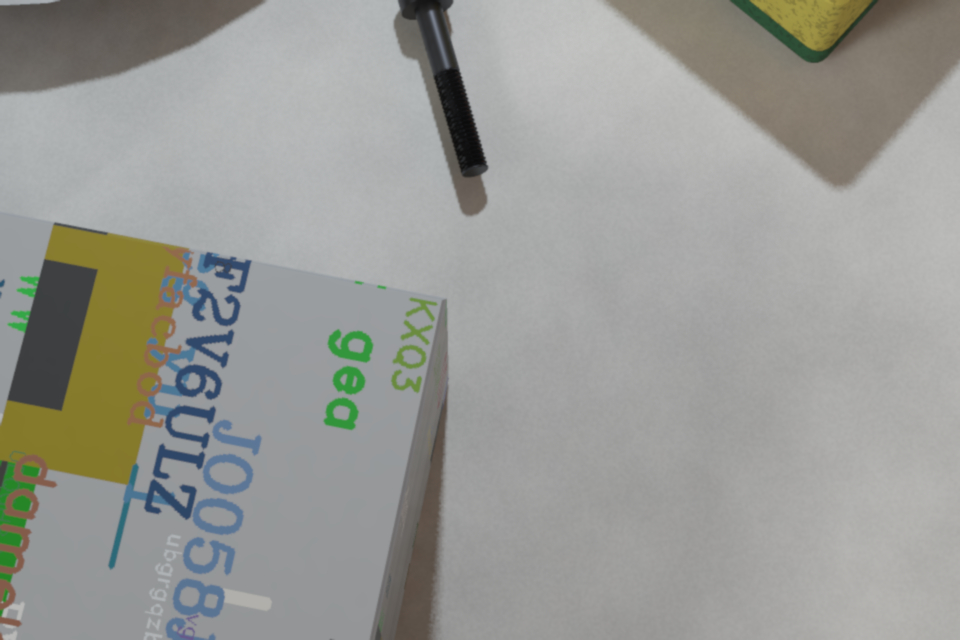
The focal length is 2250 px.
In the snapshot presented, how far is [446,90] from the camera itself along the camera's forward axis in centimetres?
46.4

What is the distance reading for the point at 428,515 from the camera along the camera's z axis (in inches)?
17.67

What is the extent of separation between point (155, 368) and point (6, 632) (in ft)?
0.17

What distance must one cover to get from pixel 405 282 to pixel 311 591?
0.316ft

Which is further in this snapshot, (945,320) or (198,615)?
(945,320)

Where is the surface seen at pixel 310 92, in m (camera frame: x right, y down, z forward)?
(-0.036, -0.048, 0.472)

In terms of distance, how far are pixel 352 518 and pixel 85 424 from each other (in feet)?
0.16

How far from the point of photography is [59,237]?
399 mm

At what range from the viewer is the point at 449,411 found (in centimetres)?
45.4

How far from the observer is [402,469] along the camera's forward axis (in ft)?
1.27

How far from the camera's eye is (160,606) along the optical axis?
38.2 centimetres

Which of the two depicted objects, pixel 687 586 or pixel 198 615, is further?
pixel 687 586

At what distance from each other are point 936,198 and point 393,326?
134 millimetres

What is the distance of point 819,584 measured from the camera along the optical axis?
17.55 inches

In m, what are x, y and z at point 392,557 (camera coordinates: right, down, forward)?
(-0.015, 0.041, 0.387)

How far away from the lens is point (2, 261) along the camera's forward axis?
1.306ft

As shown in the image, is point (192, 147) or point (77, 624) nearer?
point (77, 624)
